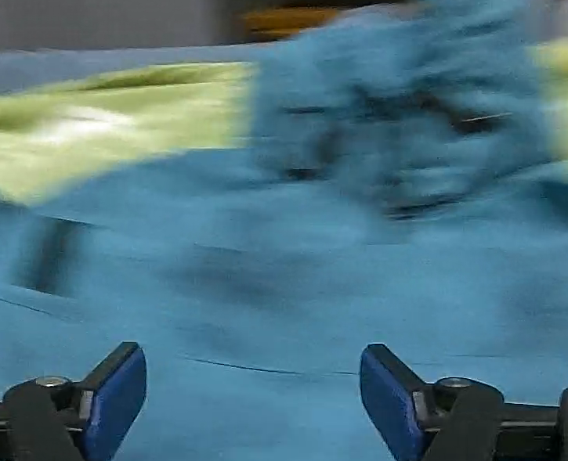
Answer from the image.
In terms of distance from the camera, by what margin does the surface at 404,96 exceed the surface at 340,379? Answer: Just about 17.4 centimeters.
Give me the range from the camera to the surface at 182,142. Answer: That's 59.3 centimeters.
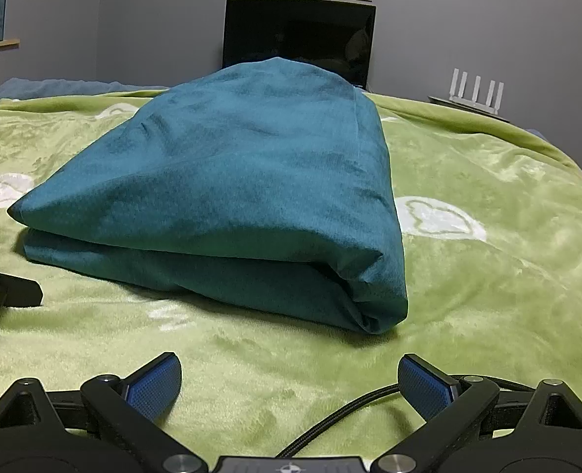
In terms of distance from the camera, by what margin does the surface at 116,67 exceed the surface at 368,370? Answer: Just about 195.3 centimeters.
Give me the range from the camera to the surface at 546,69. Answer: That's 147.9 centimeters.
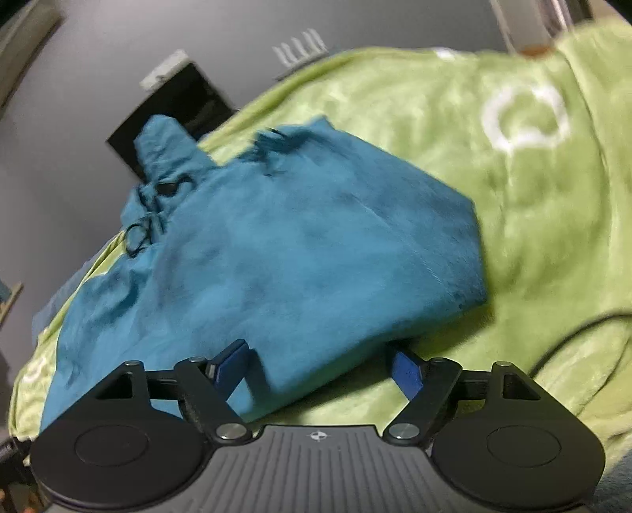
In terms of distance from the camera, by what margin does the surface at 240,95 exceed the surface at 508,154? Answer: Just about 142.8 centimeters.
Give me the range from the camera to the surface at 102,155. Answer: That's 166.7 centimeters.
